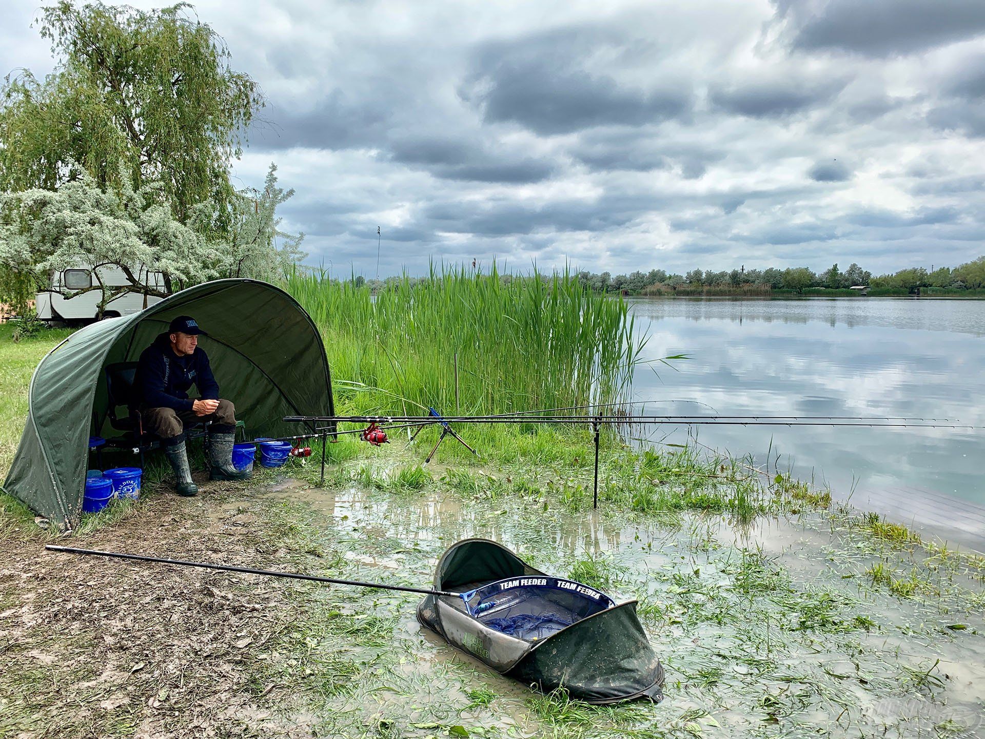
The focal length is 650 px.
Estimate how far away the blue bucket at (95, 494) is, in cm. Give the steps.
Edges: (97, 477), (97, 512)
Actual span ≈ 24.7 cm
Span in the image = 512 - 477 = 35 px
Depth = focal length * actual span / span in the image = 650 * 24.7 / 35 = 458.7 cm
